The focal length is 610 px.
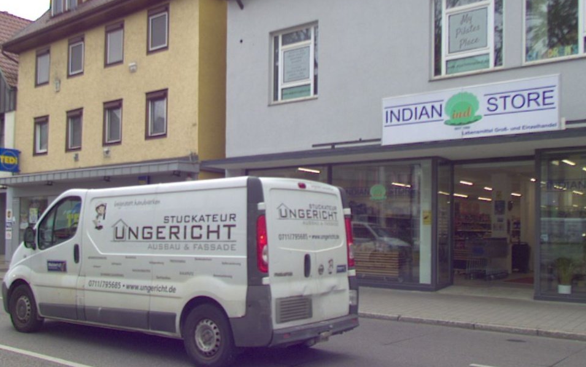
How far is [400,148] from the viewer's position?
1324 cm

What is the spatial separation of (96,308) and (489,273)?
12079 mm

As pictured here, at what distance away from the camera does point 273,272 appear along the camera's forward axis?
5.65 meters

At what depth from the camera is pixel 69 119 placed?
22217 mm

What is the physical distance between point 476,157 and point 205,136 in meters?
7.90

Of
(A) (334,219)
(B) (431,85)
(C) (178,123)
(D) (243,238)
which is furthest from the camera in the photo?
(C) (178,123)

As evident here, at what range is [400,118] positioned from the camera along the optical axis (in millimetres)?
13425

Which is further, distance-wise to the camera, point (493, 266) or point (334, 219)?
point (493, 266)

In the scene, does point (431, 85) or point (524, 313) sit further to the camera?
point (431, 85)

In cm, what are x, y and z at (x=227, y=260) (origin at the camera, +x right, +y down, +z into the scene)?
(-65, 74, 594)

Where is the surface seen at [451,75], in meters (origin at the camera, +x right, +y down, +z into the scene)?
(3.44, -2.27, 14.00)

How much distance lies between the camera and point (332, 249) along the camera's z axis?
5.35 meters

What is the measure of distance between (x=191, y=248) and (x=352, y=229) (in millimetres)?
1790

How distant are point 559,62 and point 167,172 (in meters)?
10.5

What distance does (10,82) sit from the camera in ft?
81.9

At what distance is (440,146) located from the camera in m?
12.8

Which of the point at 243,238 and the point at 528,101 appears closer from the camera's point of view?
the point at 243,238

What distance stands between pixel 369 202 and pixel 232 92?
12295 millimetres

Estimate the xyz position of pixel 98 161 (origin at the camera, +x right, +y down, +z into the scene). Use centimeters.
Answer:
(-678, -74, 2082)

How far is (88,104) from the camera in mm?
21509

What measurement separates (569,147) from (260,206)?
8896 millimetres

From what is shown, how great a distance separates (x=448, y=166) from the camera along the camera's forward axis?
51.2 feet

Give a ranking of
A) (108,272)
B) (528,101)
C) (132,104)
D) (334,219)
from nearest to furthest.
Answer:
1. (334,219)
2. (108,272)
3. (528,101)
4. (132,104)
